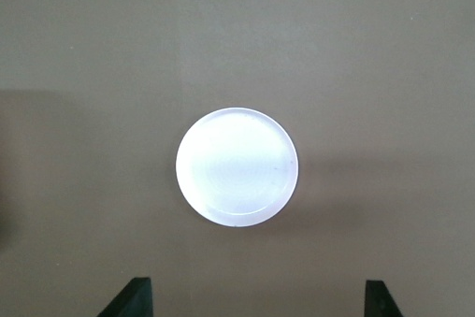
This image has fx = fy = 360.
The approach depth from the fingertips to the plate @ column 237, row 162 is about 0.41 metres.
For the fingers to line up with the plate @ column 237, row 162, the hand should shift 0.06 metres left.
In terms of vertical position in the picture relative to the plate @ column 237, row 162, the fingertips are further down.
